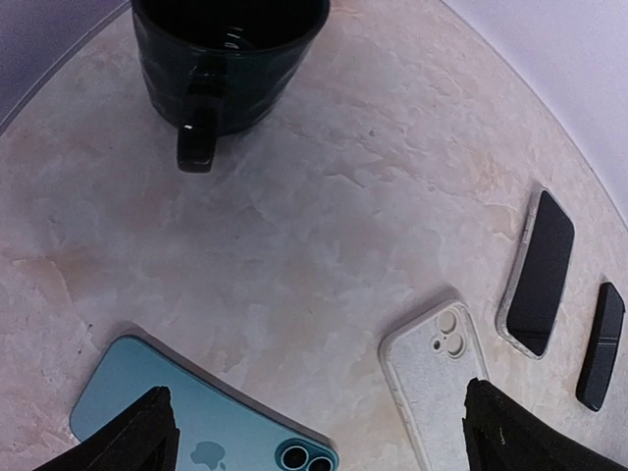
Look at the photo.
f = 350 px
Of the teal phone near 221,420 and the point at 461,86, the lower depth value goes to the teal phone near 221,420.
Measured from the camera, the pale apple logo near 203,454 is fifteen centimetres away.
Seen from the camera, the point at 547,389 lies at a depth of twenty-six centimetres.
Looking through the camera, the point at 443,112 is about twenty-six centimetres away.
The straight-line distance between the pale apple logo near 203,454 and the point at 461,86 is thirty-four centimetres.
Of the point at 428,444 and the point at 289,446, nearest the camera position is the point at 289,446.
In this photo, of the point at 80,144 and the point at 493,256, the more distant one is the point at 493,256.
